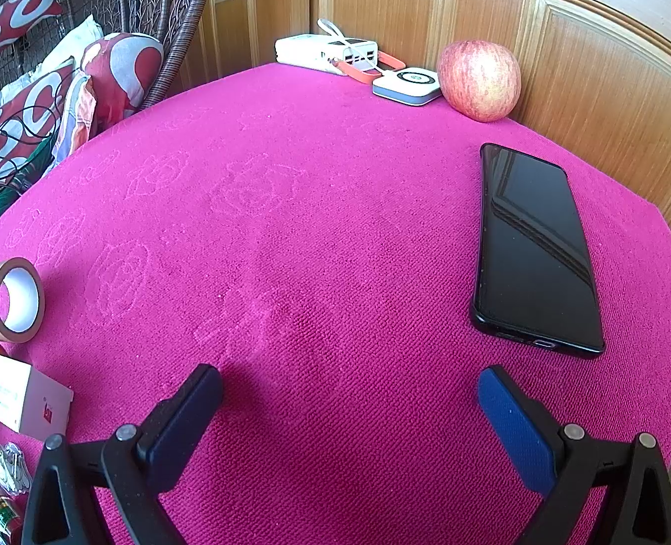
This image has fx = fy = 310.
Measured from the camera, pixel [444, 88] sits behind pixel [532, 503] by 16.5cm.
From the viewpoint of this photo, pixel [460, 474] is 8.8cm away.
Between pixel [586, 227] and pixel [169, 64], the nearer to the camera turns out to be pixel [586, 227].
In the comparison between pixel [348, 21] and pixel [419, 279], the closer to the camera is pixel [419, 279].
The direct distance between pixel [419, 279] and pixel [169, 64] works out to 43.3cm.
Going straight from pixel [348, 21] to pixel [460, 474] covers 50.6cm.
